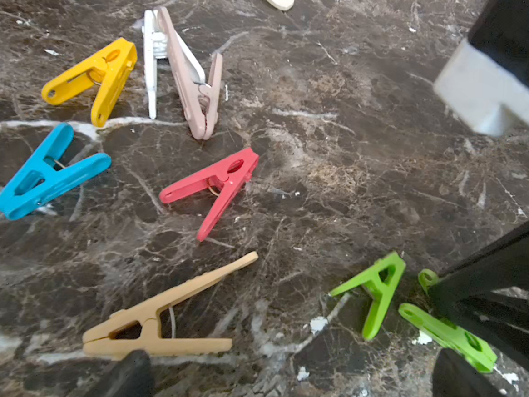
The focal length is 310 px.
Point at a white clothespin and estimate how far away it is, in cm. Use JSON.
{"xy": [153, 35], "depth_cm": 18.9}
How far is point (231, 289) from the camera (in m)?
0.156
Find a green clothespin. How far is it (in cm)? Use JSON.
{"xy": [441, 329], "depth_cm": 16.3}
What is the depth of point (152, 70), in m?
0.181
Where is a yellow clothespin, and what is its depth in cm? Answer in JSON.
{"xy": [105, 69], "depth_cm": 17.4}
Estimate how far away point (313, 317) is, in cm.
16.1
